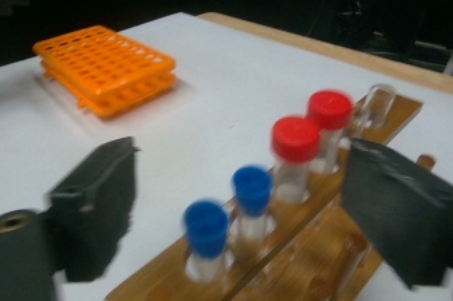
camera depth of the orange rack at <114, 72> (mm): 382
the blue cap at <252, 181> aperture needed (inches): 0.5
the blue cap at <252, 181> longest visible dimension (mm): 20
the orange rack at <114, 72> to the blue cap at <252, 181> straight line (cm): 31.8
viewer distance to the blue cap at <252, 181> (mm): 118
